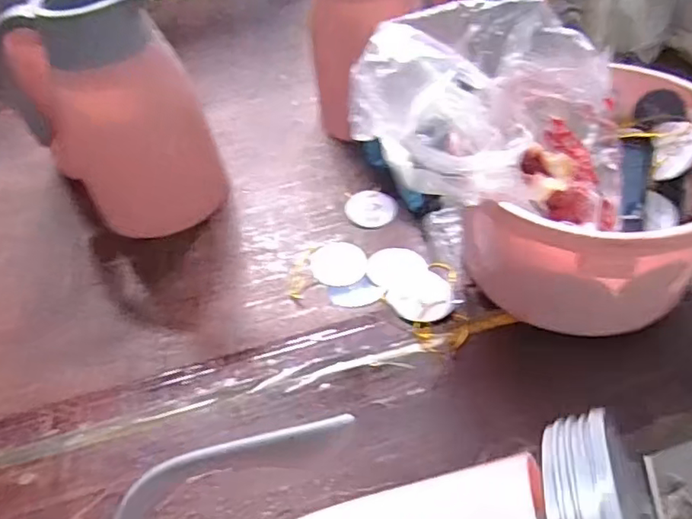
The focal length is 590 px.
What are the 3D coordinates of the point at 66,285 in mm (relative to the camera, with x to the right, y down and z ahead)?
(-273, 26, 586)

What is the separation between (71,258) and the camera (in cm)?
61.1

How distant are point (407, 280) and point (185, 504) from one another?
0.259 m

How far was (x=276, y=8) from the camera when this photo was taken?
1.034m

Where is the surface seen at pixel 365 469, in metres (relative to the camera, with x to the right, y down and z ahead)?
(0.015, 0.153, 0.428)

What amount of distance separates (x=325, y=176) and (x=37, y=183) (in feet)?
1.130

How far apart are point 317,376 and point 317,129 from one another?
0.356 meters

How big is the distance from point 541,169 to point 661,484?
34.14 inches

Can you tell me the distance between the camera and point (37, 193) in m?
0.693

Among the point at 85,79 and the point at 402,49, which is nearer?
the point at 402,49

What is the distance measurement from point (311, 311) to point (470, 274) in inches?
5.86

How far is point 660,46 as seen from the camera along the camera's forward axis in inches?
80.45

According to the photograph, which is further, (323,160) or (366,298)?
(323,160)

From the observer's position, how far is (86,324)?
21.82 inches

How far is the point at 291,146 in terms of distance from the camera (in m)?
0.706

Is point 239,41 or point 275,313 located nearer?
point 275,313

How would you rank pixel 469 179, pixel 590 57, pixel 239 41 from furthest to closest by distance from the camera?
1. pixel 239 41
2. pixel 590 57
3. pixel 469 179

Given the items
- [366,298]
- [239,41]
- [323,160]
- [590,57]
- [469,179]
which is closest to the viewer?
[469,179]

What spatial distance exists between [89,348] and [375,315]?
0.257 meters

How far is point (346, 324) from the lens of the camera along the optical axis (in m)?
0.521

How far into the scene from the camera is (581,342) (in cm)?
47.7

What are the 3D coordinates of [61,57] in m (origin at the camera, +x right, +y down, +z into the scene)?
(-0.248, -0.176, 0.522)

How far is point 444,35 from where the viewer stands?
49.5 centimetres
